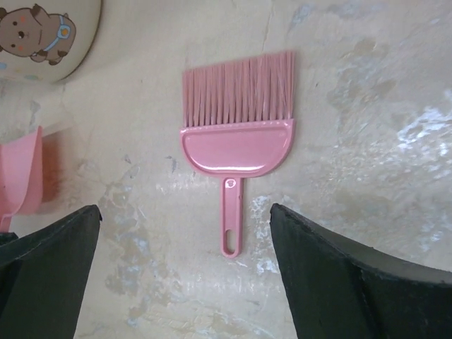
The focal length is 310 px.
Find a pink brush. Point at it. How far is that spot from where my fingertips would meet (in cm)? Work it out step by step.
Where the fingertips would meet: at (181, 228), depth ≈ 14.8 cm
Pink brush: at (238, 92), depth ≈ 30.3 cm
Forward = object depth - fingertip depth = 30.3 - 14.8 = 15.5 cm
Right of the fingertips ≈ 5.5 cm
Down from the fingertips ≈ -10.7 cm
Straight-line distance = √(forward² + right² + down²) = √(15.5² + 5.5² + (-10.7)²) = 19.6 cm
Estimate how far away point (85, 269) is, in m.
0.128
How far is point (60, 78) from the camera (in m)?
0.447
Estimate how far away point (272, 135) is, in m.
0.283
